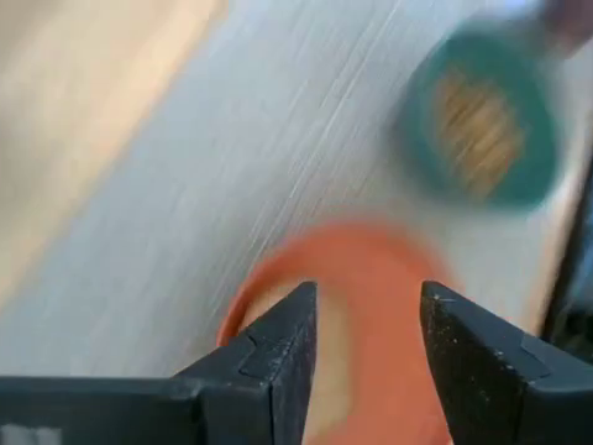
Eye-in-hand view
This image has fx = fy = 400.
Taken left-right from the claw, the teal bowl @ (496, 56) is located 13 cm to the right.
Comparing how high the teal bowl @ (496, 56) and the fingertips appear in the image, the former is higher.
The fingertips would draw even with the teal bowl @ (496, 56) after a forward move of 27 cm.
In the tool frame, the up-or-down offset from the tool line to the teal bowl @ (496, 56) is 8 cm up.
